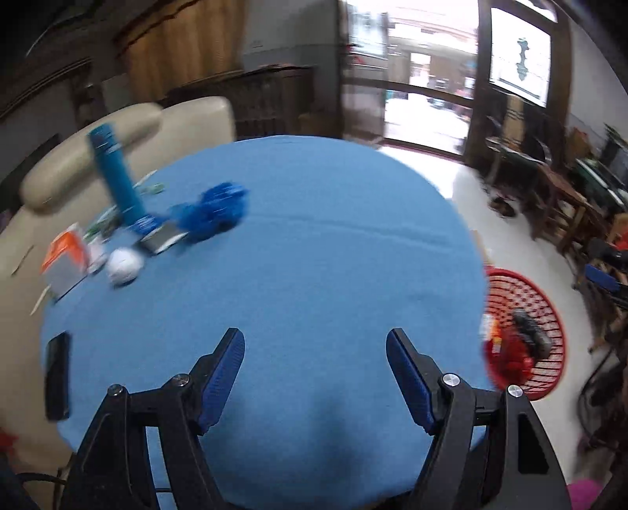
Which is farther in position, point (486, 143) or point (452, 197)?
point (486, 143)

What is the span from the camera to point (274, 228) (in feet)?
1.150

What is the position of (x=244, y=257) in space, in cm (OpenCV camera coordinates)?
(-9.1, -1.5, 31.0)

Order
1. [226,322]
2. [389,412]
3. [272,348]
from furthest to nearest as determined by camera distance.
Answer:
1. [226,322]
2. [272,348]
3. [389,412]

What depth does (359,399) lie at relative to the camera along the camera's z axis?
185mm

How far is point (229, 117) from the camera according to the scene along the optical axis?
0.859 meters

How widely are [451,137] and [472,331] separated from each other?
282.6cm

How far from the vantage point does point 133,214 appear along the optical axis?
391mm

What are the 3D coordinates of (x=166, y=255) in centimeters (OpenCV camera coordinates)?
(-22.8, -2.2, 32.4)

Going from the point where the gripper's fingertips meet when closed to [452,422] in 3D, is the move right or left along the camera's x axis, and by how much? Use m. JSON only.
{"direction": "right", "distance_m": 0.041}

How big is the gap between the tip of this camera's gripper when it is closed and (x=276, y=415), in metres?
0.107

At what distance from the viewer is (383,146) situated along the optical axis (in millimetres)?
2280

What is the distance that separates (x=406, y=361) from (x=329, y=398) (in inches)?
4.99

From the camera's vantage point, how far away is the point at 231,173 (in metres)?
0.501

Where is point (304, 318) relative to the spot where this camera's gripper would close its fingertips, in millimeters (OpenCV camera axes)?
(-9, 15, 114)

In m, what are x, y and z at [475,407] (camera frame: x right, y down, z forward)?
(0.054, 0.046, 0.057)

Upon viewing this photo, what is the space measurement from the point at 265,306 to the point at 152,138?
0.735 m

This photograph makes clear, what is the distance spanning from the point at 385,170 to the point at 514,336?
43.1 cm

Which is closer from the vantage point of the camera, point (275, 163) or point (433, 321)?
point (433, 321)

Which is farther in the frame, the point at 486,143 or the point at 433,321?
the point at 486,143

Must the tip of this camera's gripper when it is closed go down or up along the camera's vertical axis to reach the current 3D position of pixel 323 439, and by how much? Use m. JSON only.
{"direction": "down", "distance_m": 0.105}

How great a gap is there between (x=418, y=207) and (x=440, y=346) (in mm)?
256

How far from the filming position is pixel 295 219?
1.188 ft

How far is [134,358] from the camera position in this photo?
8.18 inches

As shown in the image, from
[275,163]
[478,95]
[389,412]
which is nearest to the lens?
[389,412]

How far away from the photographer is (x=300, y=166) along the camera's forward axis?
50.3 centimetres

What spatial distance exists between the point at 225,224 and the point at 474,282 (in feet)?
1.229
